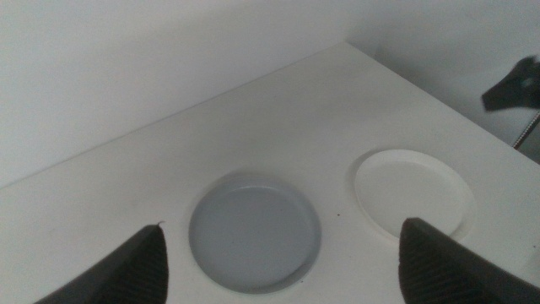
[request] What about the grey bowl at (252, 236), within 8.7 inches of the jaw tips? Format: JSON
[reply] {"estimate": false}
